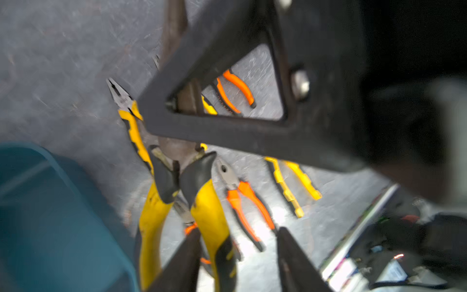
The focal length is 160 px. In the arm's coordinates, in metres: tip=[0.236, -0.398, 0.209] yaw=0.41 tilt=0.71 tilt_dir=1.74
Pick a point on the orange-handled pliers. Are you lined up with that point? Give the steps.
Orange-handled pliers: pixel (236, 186)
Going straight down, the gripper lands at: (212, 201)
Offset right in the picture ~ 0.040 m
Offset up in the picture ~ 0.023 m
Picture right, in the arm's axes = (cos(yaw), sin(yaw)) = (cos(0.41), sin(0.41)) = (0.917, 0.399)
Picture up, in the arm's axes = (-sin(yaw), cos(yaw)) = (-0.399, 0.917)
Move = offset right * picture right + offset up * picture up = 0.040 * (0.917, 0.399) + 0.023 * (-0.399, 0.917) = (0.028, 0.037) m
Goal = tip + move = (0.236, -0.398) + (0.028, 0.037) = (0.264, -0.361) m
Length of the move = sqrt(0.028**2 + 0.037**2) = 0.046 m
Lined up (within 0.02 m)? 0.046 >= 0.02, so no
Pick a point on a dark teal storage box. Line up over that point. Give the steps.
Dark teal storage box: pixel (67, 241)
Going straight down, the gripper lands at: (212, 201)
Offset right in the picture ~ -0.203 m
Offset up in the picture ~ -0.048 m
Picture right, in the arm's axes = (cos(yaw), sin(yaw)) = (cos(0.41), sin(0.41)) = (0.917, 0.399)
Picture up, in the arm's axes = (-sin(yaw), cos(yaw)) = (-0.399, 0.917)
Move = offset right * picture right + offset up * picture up = -0.203 * (0.917, 0.399) + (-0.048) * (-0.399, 0.917) = (-0.167, -0.125) m
Goal = tip + move = (0.236, -0.398) + (-0.167, -0.125) = (0.069, -0.523) m
Length of the move = sqrt((-0.167)**2 + (-0.125)**2) = 0.209 m
Lined up already (within 0.02 m)? 0.209 >= 0.02, so no
